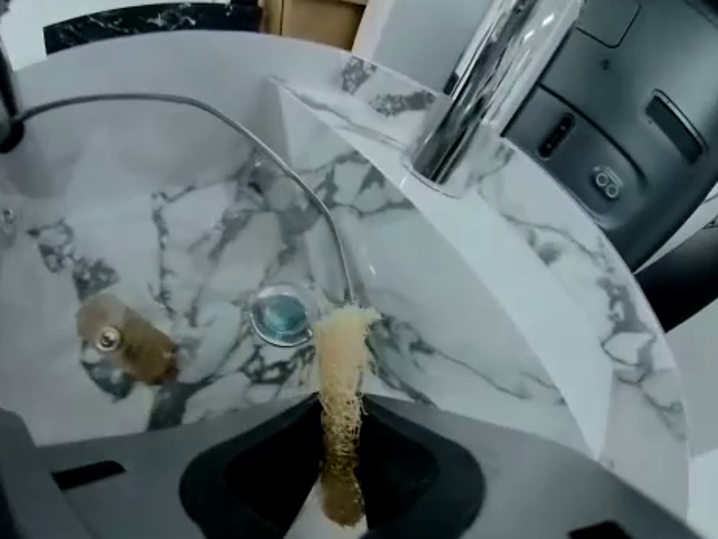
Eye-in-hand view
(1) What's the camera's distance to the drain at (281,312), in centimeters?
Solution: It's about 20.0 centimeters away.
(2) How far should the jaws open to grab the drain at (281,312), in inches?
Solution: That'd be about 2.2 inches.
